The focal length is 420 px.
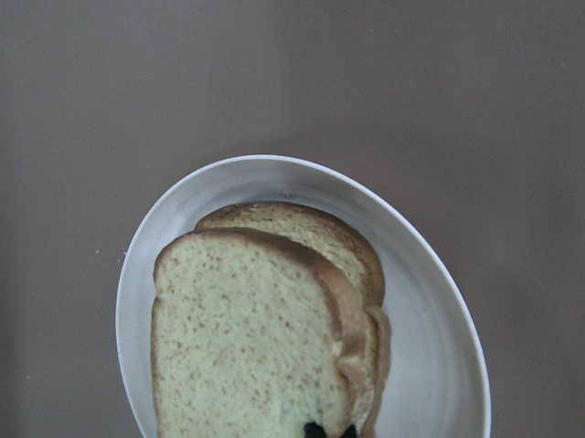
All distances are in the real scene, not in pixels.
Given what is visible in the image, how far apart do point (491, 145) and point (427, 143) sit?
0.082ft

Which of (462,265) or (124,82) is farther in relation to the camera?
(124,82)

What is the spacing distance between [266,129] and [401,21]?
3.19 inches

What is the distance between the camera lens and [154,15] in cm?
25.0

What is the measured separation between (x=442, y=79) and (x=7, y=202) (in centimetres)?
34.5

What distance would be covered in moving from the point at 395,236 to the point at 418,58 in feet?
0.25

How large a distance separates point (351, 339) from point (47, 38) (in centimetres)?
30.3

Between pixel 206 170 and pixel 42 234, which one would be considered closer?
pixel 206 170

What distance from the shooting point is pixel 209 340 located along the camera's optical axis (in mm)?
173

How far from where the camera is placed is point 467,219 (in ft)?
0.58

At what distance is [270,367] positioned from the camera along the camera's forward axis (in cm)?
15.7

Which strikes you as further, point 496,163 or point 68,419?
point 68,419

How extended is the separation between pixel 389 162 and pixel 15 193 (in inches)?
12.01

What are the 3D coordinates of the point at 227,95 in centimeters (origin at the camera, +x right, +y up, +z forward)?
(-3.6, 6.7, 23.0)

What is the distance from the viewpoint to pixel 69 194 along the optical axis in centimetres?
30.5

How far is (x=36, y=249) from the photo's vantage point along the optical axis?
33.2 centimetres

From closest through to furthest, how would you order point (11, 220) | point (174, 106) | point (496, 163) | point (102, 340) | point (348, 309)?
point (348, 309) < point (496, 163) < point (174, 106) < point (102, 340) < point (11, 220)

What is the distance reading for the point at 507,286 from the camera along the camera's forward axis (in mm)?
172

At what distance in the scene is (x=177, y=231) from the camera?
0.24 meters

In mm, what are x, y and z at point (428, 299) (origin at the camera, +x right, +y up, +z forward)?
(57, -35, 179)

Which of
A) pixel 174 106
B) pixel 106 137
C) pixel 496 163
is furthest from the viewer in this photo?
pixel 106 137

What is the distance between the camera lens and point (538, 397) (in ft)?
0.56

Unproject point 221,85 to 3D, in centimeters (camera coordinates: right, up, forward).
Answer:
(-3.9, 7.2, 23.1)
